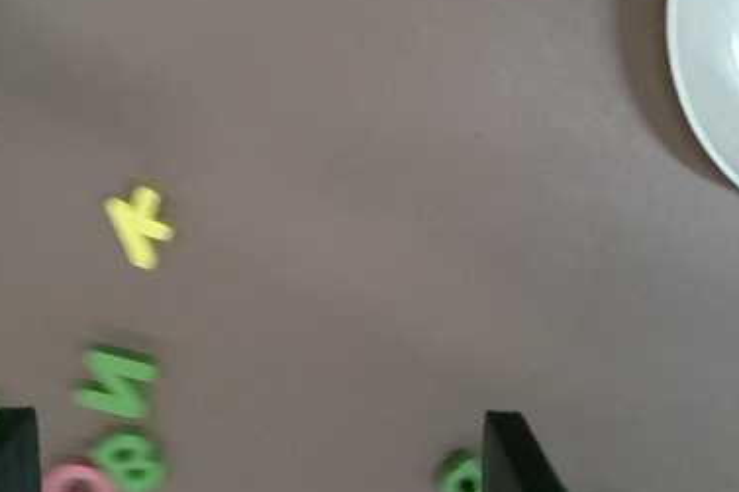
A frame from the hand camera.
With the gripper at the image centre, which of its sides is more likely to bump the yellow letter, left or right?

left

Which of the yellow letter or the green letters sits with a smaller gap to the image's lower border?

the green letters

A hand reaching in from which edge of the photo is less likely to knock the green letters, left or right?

right

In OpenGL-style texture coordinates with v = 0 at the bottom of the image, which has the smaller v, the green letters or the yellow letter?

the green letters

